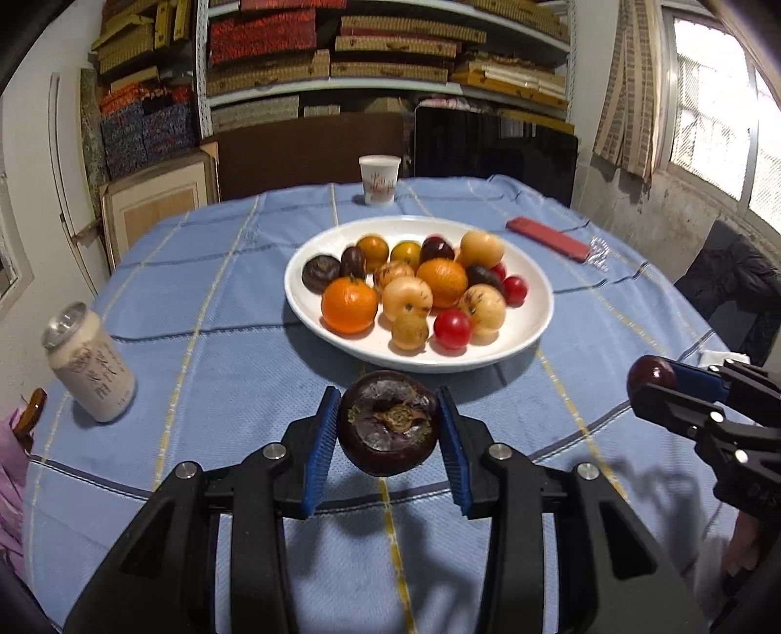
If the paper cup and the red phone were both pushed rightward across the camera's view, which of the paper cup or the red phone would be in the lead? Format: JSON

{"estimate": "the red phone"}

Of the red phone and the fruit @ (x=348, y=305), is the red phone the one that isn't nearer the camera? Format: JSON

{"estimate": "yes"}

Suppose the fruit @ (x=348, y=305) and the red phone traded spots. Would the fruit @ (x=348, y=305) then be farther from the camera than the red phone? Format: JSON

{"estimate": "yes"}

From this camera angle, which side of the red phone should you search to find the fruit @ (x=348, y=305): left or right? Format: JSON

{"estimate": "left"}

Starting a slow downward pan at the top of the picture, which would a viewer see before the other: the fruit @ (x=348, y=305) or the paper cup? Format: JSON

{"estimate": "the paper cup"}

